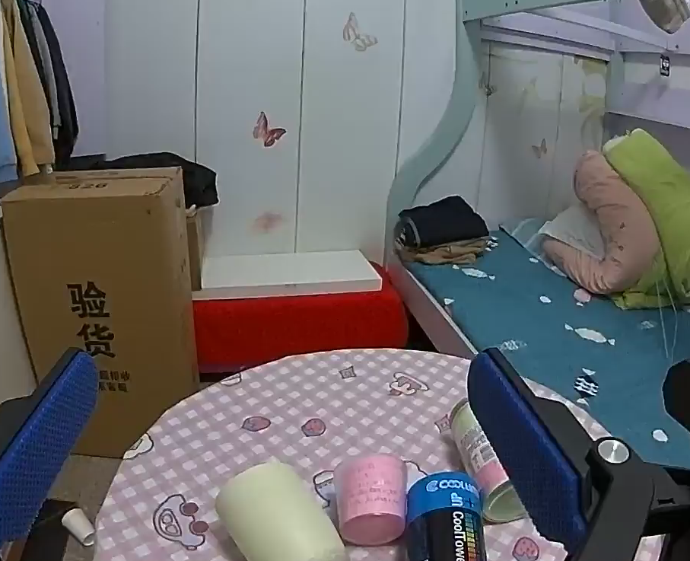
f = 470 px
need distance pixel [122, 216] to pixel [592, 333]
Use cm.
~134.9 cm.
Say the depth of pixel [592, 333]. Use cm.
~129.1 cm.
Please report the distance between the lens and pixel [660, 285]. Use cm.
~134.7 cm.
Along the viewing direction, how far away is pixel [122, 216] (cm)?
~97.8 cm.
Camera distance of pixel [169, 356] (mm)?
~1171 mm.
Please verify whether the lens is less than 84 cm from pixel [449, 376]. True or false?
True.
